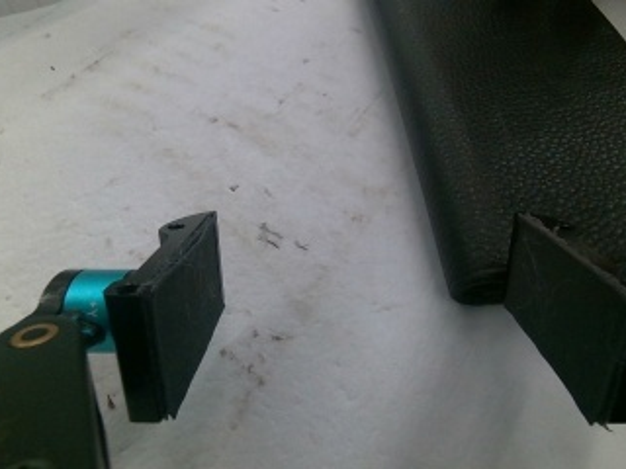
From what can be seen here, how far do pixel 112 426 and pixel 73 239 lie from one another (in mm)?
55

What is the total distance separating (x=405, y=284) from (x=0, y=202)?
4.76 inches

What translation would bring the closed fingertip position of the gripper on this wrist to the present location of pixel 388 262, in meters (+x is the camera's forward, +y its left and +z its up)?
(0.010, -0.008, -0.001)

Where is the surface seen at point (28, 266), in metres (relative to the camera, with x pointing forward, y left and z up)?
(0.117, 0.077, -0.009)

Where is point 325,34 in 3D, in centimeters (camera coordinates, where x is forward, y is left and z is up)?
(18.0, -0.6, 8.5)

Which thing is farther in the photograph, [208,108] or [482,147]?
[208,108]

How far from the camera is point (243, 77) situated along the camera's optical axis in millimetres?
163

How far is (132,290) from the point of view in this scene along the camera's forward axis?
6.5 cm

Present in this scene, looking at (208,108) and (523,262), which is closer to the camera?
(523,262)

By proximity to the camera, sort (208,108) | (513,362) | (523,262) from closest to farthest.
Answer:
1. (523,262)
2. (513,362)
3. (208,108)

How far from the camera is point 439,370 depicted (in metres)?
0.107

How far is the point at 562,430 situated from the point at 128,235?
0.411ft

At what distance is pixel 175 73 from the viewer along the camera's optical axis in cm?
16.2

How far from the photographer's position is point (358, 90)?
0.530ft

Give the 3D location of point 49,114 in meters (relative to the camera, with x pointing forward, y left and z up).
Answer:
(0.148, 0.090, 0.041)

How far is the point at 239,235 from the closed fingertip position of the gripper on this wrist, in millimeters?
38

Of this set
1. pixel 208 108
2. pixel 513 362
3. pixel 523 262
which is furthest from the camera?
pixel 208 108

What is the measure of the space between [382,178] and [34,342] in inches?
4.17

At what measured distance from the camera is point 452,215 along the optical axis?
0.102 m

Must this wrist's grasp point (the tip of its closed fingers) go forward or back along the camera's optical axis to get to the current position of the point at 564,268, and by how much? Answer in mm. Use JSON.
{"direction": "back", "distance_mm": 38}

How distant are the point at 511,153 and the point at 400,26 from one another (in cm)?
8.0

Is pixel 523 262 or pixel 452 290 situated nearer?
pixel 523 262

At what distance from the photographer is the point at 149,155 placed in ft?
0.459

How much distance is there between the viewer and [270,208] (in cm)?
13.1

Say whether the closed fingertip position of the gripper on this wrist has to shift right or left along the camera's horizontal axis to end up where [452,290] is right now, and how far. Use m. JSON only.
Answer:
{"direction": "right", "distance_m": 0.025}

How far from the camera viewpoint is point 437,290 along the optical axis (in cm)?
11.9

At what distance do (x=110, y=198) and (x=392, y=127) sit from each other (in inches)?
3.79
